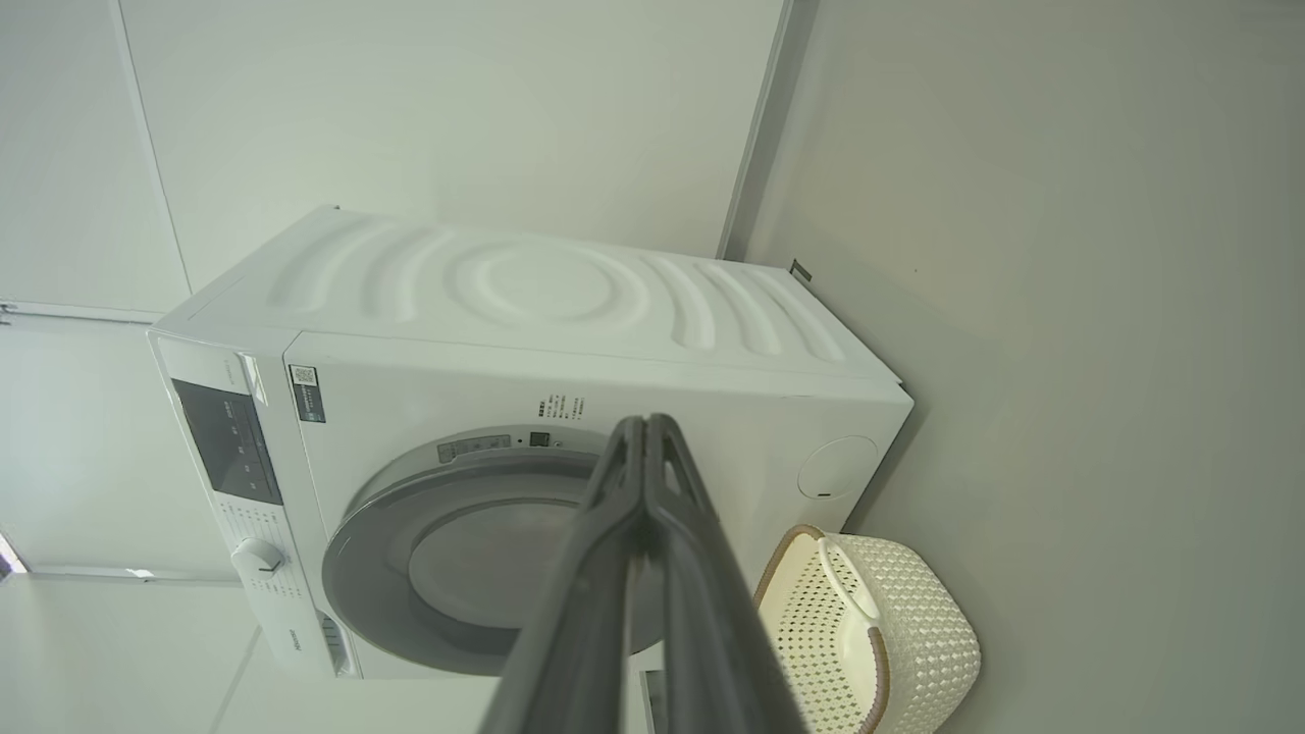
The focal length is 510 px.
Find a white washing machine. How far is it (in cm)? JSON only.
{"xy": [410, 365], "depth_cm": 47.1}
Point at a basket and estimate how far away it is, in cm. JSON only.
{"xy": [868, 628], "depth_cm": 47.5}
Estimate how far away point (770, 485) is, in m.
0.63
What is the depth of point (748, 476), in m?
0.62
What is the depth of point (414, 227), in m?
0.68
